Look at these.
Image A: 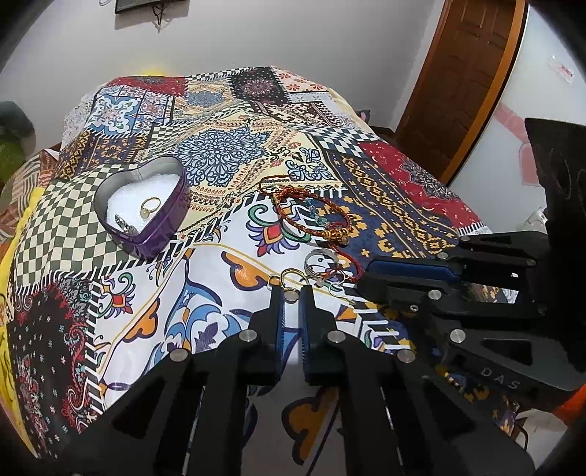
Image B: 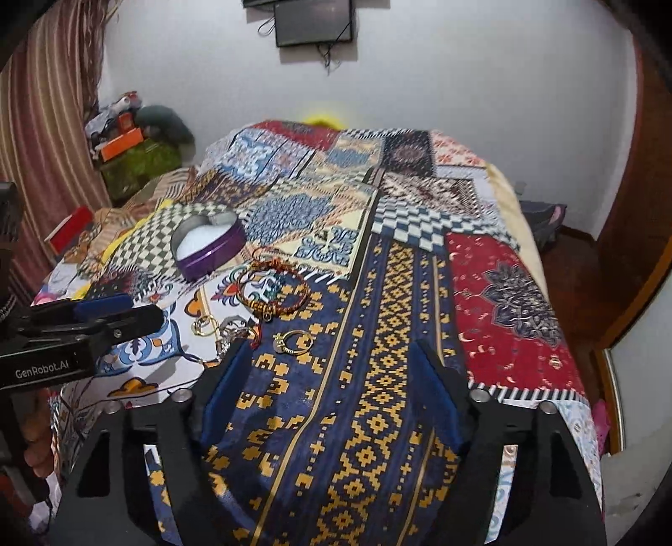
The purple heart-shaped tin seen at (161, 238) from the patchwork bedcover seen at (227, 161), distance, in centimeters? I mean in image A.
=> 11.9 centimetres
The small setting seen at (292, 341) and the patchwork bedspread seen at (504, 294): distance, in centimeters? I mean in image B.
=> 19.7 centimetres
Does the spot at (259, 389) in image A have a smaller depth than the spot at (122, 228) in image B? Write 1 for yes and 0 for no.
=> 1
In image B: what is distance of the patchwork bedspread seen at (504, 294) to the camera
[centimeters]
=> 20.6 centimetres
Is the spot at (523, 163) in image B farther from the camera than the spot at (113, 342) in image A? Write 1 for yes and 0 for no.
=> 1
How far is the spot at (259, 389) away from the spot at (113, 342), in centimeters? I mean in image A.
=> 11.3 centimetres
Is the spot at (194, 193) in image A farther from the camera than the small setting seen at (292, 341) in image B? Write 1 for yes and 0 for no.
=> 1
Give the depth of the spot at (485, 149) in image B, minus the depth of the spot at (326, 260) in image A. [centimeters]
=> 99.3 centimetres
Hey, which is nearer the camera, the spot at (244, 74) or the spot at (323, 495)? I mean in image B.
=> The spot at (323, 495)
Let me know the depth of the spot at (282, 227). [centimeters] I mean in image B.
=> 32.1 centimetres
